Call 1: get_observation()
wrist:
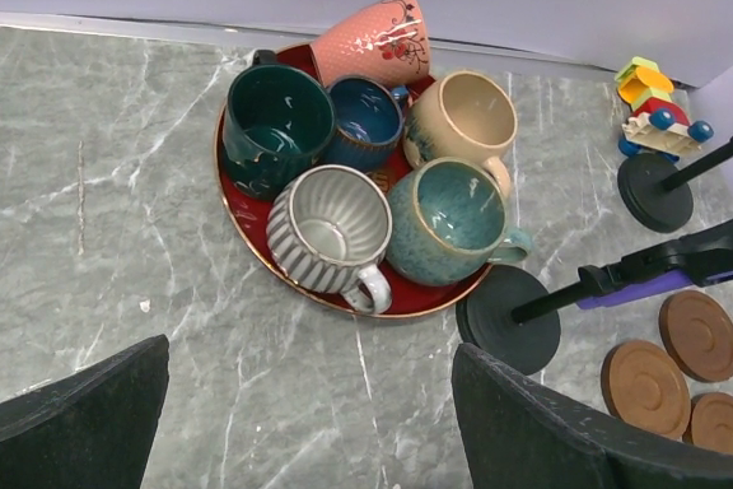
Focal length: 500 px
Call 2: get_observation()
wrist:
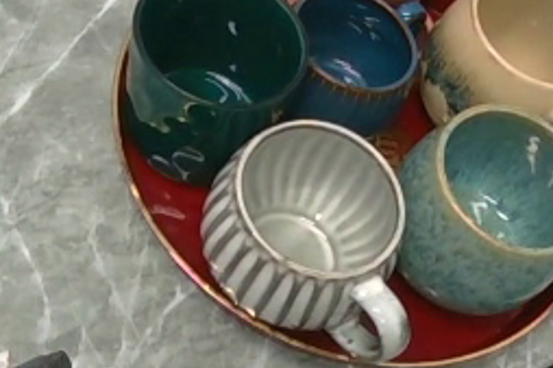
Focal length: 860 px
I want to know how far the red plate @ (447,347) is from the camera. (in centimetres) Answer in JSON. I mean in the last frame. {"result_cm": 47.9}
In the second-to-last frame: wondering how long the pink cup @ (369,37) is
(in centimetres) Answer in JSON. {"result_cm": 10.7}
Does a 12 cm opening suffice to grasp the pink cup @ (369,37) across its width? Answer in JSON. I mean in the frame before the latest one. {"result": true}
